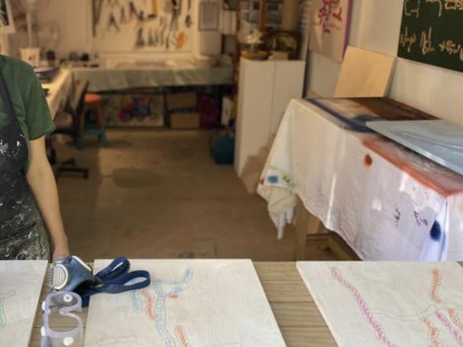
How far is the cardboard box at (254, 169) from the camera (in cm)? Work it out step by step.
Endpoints: (266, 145), (250, 193)
Actual size ≈ 35.5 cm
Size in pixels = √((266 − 250)² + (193 − 145)²) = 51 px
Focal length ≈ 560 px
Distance = focal length × actual size ÷ size in pixels = 560 × 35.5 ÷ 51 = 389.8 cm
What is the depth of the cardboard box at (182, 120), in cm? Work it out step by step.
Endpoints: (169, 121), (199, 120)
Actual size ≈ 30.0 cm
Size in pixels = √((199 − 169)² + (121 − 120)²) = 30 px
Distance = focal length × actual size ÷ size in pixels = 560 × 30.0 ÷ 30 = 560.0 cm
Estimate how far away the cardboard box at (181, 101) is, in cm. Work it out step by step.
Endpoints: (165, 102), (197, 99)
Actual size ≈ 30.8 cm
Size in pixels = √((197 − 165)² + (102 − 99)²) = 32 px
Distance = focal length × actual size ÷ size in pixels = 560 × 30.8 ÷ 32 = 539.0 cm
